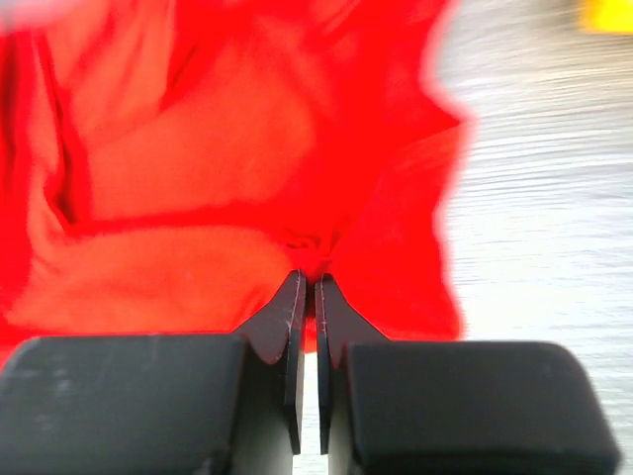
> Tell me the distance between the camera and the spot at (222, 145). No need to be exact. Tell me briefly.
Around 0.25 m.
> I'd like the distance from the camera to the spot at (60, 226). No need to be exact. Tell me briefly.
Approximately 0.26 m.
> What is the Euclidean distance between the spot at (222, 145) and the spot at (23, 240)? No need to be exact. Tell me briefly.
My estimate is 0.16 m.
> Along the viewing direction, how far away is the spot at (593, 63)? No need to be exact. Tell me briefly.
Its depth is about 0.23 m.
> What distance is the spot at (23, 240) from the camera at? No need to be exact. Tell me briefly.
About 0.27 m.
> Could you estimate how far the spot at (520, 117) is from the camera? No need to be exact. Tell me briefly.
Its depth is about 0.23 m.
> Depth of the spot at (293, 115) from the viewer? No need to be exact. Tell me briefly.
0.24 m or so.
